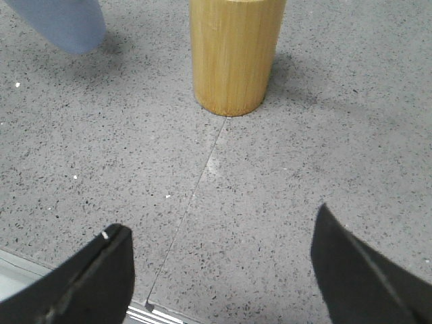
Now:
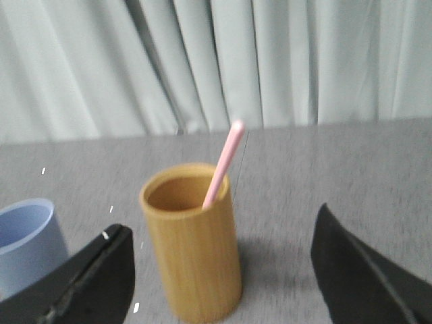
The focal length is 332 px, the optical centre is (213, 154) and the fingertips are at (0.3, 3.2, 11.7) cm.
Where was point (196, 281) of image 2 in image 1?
[229, 74]
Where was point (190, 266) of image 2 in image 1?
[228, 57]
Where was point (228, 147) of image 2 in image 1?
out of view
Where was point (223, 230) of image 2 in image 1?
[271, 30]
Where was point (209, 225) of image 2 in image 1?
[260, 18]
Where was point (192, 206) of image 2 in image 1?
out of view
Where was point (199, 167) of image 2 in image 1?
out of view
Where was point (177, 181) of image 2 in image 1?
out of view
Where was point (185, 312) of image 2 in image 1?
[211, 101]
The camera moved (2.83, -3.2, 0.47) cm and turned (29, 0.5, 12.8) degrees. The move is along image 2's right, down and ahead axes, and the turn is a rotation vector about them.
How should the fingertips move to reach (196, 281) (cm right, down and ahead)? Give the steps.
Same point in image 1: (229, 74)
Lens distortion: small
With the camera's turn undone = (229, 74) rotated by (-29, -0.5, -12.8) degrees = (227, 243)
Disparity in y = 243 − 281 = -38 px
Pixels from centre = 243 − 154 = 89 px
Depth = (focal length × move down − pixels from centre × move ahead) / disparity = (332 × (-3.2) − 89 × 0.47) / (-38) = (-1062.4 − 41.83) / (-38) = -1104.23 / (-38) = 29.1 cm
Right of the camera = (x − centre x) × depth / focal length = (196 − 213) × 29.1 / 332 = -1.5 cm
Down from the camera = (y − centre y) × depth / focal length = (281 − 154) × 29.1 / 332 = 11.1 cm
Offset = (right, down, depth) − fingertips = (-1.5, 11.1, 29.1) − (0.3, 3.2, 11.7) = (-1.8, 7.9, 17.4) cm
Between the fingers? no
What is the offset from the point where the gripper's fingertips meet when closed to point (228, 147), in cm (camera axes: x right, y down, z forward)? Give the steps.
Same point in image 1: out of view, so can't triangulate
Depth ≈ 22.8 cm
Right of the camera = (x − centre x) × depth / focal length = (228 − 213) × 22.8 / 332 = 1.0 cm
Down from the camera = (y − centre y) × depth / focal length = (147 − 154) × 22.8 / 332 = -0.5 cm
Offset = (right, down, depth) − fingertips = (1.0, -0.5, 22.8) − (0.3, 3.2, 11.7) = (0.7, -3.7, 11.1) cm
Between the fingers? no
